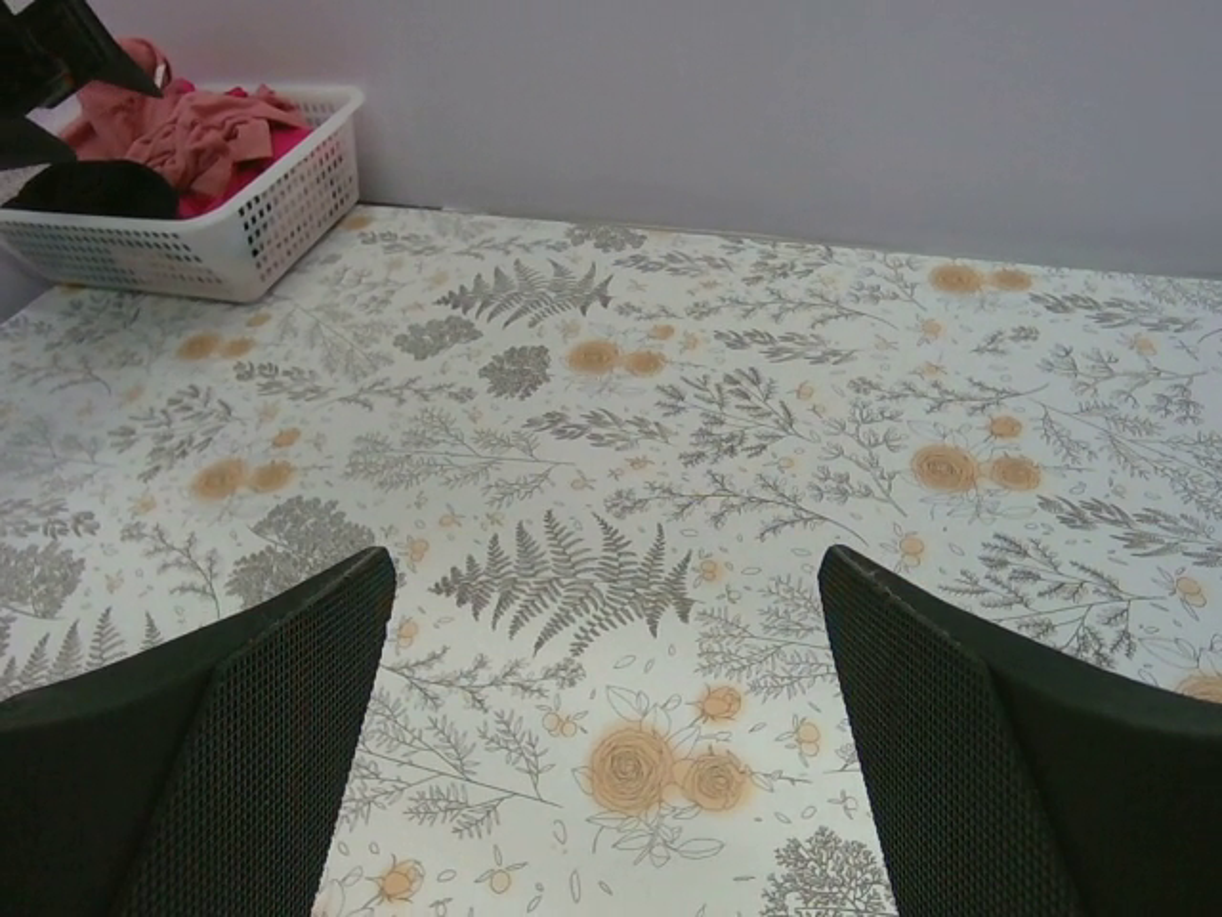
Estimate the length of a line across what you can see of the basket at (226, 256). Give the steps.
Physical size ≈ 31.3 cm
Edges: (68, 282), (356, 154)
Apparent size = sqrt((356 - 68)^2 + (282 - 154)^2) = 315 px
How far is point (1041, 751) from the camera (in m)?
0.073
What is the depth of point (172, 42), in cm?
76.6
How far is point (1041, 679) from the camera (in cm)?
8.3
